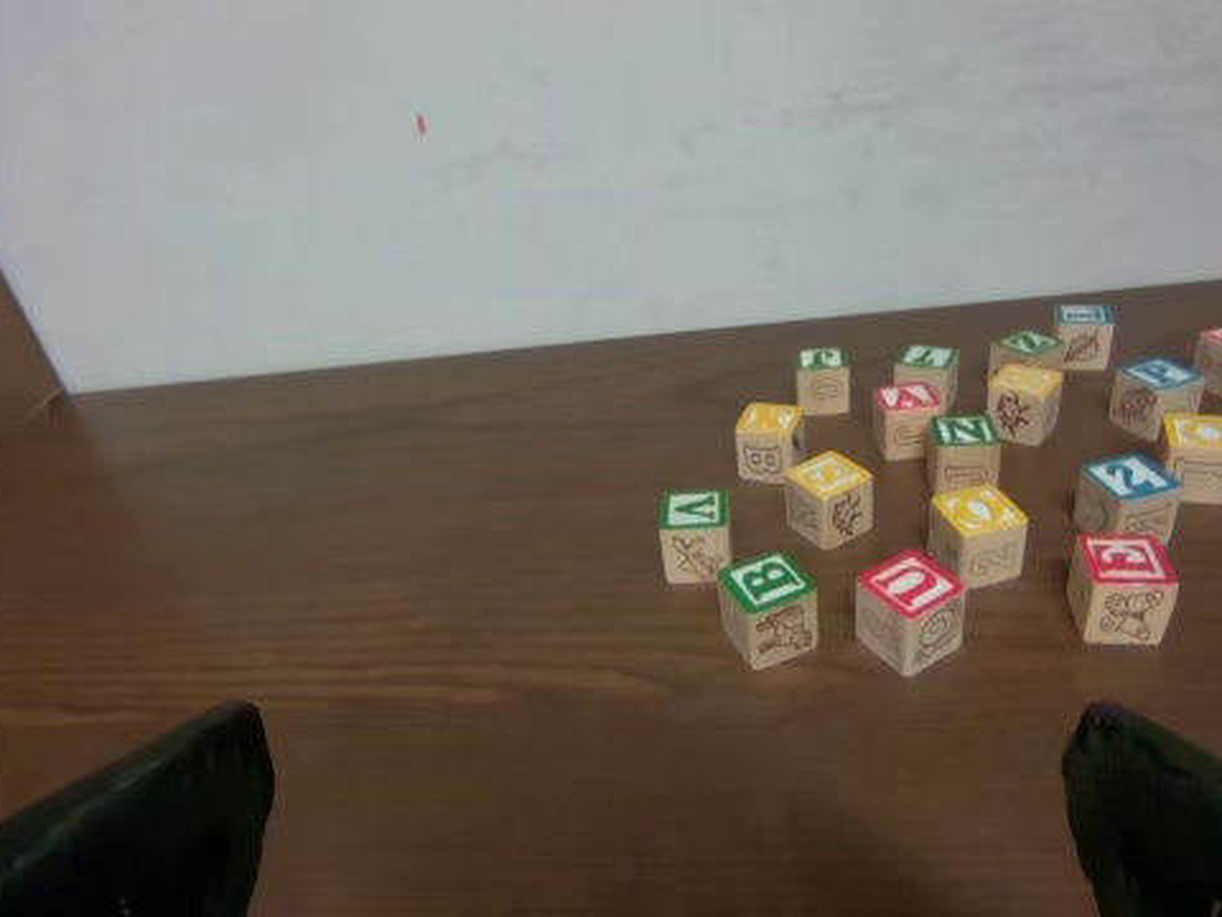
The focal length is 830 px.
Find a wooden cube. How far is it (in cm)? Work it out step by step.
Location: (912, 594)
Opposite edges: (859, 640), (961, 583)
Apparent span = sqrt((961 - 859)**2 + (640 - 583)**2) = 117 px
True span ~ 4.5 cm
Distance = focal length * true span / apparent span = 830 * 4.5 / 117 = 31.9 cm
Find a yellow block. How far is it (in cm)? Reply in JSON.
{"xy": [978, 510], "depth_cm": 34.4}
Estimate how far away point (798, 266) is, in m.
0.59
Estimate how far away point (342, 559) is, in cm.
42.4
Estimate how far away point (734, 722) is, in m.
0.30
